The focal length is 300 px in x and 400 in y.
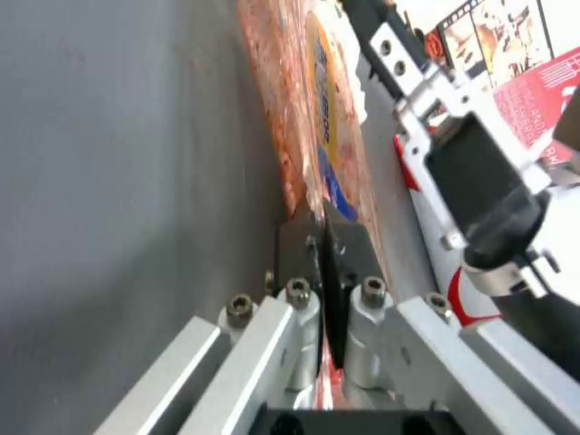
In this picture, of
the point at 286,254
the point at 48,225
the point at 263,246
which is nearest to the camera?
the point at 48,225

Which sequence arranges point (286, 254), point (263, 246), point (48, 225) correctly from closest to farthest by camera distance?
point (48, 225) → point (286, 254) → point (263, 246)

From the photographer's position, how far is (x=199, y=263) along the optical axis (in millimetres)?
115

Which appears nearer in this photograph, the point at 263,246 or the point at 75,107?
the point at 75,107

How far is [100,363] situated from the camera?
8.1cm

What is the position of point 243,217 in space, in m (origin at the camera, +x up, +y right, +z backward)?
(0.001, -0.022, -0.140)

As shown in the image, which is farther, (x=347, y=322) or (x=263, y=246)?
(x=263, y=246)

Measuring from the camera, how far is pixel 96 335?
0.269 ft

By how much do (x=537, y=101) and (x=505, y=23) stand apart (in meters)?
1.25

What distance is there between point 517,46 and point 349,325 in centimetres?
164.6

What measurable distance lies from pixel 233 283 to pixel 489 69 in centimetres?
159.4

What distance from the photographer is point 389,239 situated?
29.5 centimetres

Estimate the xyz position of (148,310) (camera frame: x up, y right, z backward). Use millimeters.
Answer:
(-22, -46, -95)

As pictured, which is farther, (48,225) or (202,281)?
(202,281)

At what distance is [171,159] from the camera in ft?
0.39

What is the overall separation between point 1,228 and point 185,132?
6.7 cm

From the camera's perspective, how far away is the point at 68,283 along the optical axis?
0.08 metres

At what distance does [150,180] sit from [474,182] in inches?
5.25

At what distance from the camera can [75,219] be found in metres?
0.09

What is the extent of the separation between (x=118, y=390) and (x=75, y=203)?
0.04 metres

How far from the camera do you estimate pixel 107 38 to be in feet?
0.36

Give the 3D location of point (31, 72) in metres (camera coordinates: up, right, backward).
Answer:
(0.033, -0.077, -0.086)

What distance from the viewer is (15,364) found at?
0.224ft
